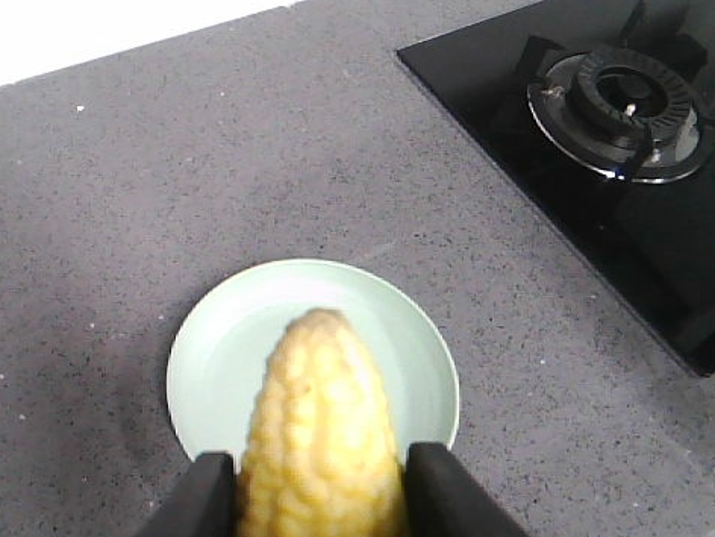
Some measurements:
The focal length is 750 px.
Seen from the camera, the burner at (614, 106) lies at a depth of 68.0 centimeters.
Side to side, the width of the burner at (614, 106) is about 16.4 centimeters.
Seen from the camera, the pale green plate at (226, 340) lies at a depth of 52.1 centimeters.
